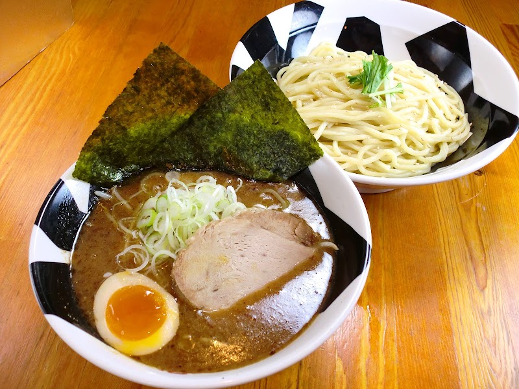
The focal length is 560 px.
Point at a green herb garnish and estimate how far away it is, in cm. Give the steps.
Position in the image: (375, 80)
Edge pixels: (372, 52), (388, 107)
Apparent size = √((388 − 372)² + (107 − 52)²) = 57 px
Physical size ≈ 4.4 cm
Depth = focal length × physical size ÷ apparent size = 560 × 4.4 ÷ 57 = 43.2 cm
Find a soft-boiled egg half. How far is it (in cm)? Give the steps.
Position in the image: (135, 314)
Edge pixels: (99, 286), (170, 340)
Apparent size = √((170 − 99)² + (340 − 286)²) = 89 px
Physical size ≈ 5.0 cm
Depth = focal length × physical size ÷ apparent size = 560 × 5.0 ÷ 89 = 31.5 cm
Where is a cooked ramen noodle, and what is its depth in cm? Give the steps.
Position in the image: (370, 125)
Edge pixels: (277, 78), (461, 143)
Apparent size = √((461 − 277)² + (143 − 78)²) = 195 px
Physical size ≈ 15.7 cm
Depth = focal length × physical size ÷ apparent size = 560 × 15.7 ÷ 195 = 45.1 cm
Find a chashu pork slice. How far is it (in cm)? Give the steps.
Position in the image: (241, 256)
Edge pixels: (177, 284), (309, 226)
Apparent size = √((309 − 177)² + (284 − 226)²) = 144 px
Physical size ≈ 9.0 cm
Depth = focal length × physical size ÷ apparent size = 560 × 9.0 ÷ 144 = 35.0 cm
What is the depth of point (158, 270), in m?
0.342
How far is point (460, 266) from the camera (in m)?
0.398
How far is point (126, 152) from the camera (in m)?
0.372
